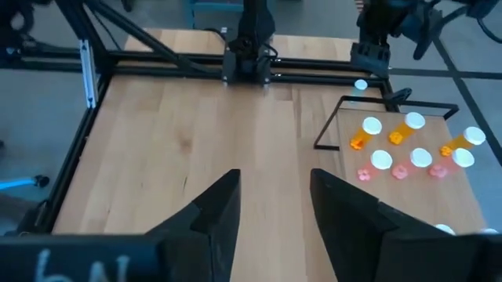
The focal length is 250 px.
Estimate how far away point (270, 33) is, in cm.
56.9
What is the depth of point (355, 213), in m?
0.068
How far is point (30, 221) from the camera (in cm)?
44.6
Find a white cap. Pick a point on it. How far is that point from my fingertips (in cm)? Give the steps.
Where the fingertips would meet: at (273, 182), depth ~ 10.9 cm
White cap: at (380, 157), depth ~ 34.3 cm
Forward = object depth - fingertip depth = 34.3 - 10.9 = 23.4 cm
Right of the fingertips ~ 16.9 cm
Down from the fingertips ~ 0.6 cm
Distance = sqrt(forward**2 + right**2 + down**2) = sqrt(23.4**2 + 16.9**2 + 0.6**2) = 28.9 cm
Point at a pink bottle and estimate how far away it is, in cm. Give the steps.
Location: (419, 160)
Edge pixels: (391, 173), (429, 153)
Span in pixels = sqrt((429 - 391)**2 + (173 - 153)**2) = 43 px
Physical span ~ 6.4 cm
Depth = focal length * physical span / span in pixels = 250 * 6.4 / 43 = 37.2 cm
